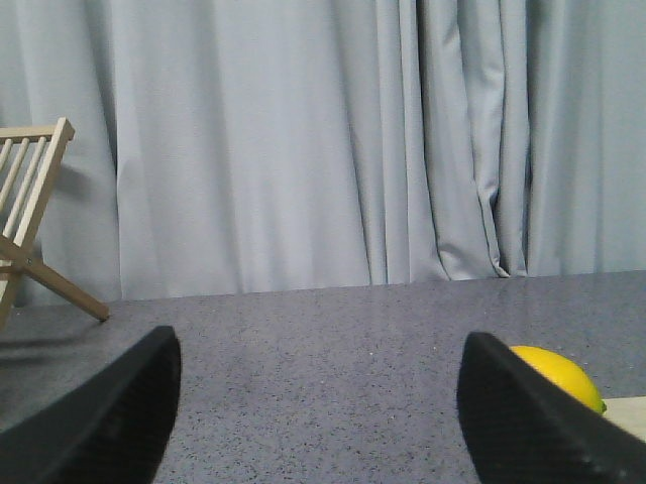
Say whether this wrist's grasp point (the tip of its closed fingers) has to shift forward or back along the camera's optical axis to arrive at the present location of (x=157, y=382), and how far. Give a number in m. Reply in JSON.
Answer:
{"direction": "back", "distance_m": 0.020}

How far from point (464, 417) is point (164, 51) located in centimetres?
65.9

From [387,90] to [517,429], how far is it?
24.65 inches

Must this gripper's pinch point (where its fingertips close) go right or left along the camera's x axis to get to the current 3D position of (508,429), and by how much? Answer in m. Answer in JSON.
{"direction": "right", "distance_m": 0.034}

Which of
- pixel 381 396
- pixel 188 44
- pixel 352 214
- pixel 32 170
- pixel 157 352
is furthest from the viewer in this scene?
pixel 352 214

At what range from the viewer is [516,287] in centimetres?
70.8

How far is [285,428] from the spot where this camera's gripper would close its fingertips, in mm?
362

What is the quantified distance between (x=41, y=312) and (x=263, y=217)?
351 mm

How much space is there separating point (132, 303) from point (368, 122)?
1.436 feet

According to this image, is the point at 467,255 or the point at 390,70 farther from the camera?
the point at 467,255

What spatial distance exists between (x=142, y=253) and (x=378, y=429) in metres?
0.455

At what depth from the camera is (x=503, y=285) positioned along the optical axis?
0.719 metres

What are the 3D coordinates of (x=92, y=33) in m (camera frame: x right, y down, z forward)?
(-0.310, -0.252, 0.673)

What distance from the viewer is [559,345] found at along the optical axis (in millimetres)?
550

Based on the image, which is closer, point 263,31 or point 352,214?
point 263,31

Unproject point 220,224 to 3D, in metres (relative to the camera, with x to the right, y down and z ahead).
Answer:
(-0.152, 0.004, 0.733)

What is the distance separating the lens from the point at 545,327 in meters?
0.593

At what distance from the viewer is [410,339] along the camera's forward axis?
1.918 ft

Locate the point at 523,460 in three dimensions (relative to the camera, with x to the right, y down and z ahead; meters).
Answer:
(0.034, 0.040, 0.085)

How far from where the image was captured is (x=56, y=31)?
25.87 inches

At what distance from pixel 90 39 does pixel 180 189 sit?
0.228 metres

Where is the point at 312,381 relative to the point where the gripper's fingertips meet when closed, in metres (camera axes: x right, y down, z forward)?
(-0.011, 0.131, 0.396)

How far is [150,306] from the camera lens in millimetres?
728

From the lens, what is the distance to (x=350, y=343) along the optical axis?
0.584 m

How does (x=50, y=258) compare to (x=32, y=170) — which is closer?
(x=32, y=170)

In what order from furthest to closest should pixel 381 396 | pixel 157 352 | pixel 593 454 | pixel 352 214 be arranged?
1. pixel 352 214
2. pixel 381 396
3. pixel 157 352
4. pixel 593 454

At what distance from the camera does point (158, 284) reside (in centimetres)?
75.2
